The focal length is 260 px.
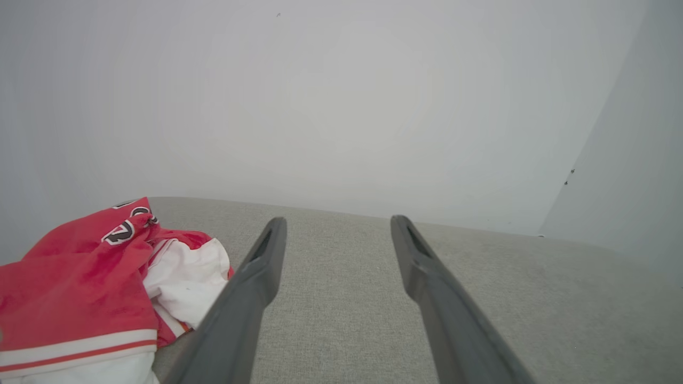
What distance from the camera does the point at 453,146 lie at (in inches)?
24.65

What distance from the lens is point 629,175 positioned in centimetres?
78.0

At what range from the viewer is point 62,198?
0.587 metres

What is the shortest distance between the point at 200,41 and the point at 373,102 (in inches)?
14.21

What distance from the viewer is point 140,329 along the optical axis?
18.3 centimetres

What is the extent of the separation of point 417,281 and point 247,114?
0.553 meters

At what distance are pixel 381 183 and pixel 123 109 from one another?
22.87 inches

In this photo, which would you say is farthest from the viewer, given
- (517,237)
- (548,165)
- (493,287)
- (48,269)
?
(548,165)

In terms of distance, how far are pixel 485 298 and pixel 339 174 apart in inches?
15.48

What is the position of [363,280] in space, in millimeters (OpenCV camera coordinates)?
(28, 116, 320)

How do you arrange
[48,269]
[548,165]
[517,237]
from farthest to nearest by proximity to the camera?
[548,165], [517,237], [48,269]

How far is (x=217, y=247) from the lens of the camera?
264 millimetres

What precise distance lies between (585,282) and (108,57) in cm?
92.2

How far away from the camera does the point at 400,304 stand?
293 mm

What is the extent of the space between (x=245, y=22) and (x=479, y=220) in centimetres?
73.0

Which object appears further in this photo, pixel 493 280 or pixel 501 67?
pixel 501 67

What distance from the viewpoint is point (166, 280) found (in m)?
0.221

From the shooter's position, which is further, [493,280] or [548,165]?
[548,165]

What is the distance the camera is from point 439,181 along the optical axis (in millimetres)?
660

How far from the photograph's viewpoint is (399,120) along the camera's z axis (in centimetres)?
59.0

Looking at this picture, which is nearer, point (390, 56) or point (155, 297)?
point (155, 297)

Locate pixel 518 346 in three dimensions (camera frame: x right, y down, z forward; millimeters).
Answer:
(185, 167, 264)

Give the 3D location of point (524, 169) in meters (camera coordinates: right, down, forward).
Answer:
(0.478, -0.042, 0.670)
